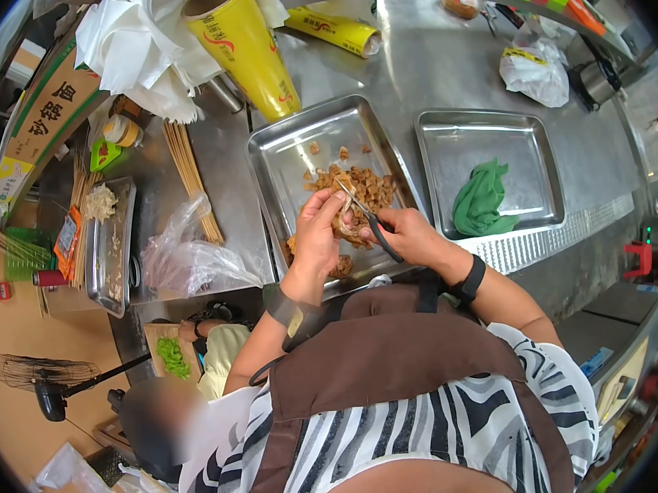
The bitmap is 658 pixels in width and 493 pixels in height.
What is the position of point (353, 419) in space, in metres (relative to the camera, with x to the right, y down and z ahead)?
(0.019, 0.131, 0.158)

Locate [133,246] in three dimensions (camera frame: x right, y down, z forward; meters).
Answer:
(-0.552, 0.005, 0.560)

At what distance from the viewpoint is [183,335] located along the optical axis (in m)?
0.86

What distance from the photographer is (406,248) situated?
1.069ft

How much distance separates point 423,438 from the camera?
13.4 centimetres

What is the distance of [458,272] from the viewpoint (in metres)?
0.31

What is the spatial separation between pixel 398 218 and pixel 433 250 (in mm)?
66

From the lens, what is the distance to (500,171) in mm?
455

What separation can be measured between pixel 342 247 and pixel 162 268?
1.300 feet

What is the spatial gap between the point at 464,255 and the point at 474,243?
1190 mm

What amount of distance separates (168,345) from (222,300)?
0.41 m

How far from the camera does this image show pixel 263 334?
0.32 metres

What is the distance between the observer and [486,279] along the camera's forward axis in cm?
29.7

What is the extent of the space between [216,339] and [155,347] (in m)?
0.73

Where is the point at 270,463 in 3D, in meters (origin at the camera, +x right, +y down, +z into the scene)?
(-0.042, 0.163, 0.133)

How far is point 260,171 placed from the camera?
1.692 feet

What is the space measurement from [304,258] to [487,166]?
18.35 inches

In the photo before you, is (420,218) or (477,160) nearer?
(420,218)

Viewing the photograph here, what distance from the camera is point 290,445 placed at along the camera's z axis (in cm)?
14.8
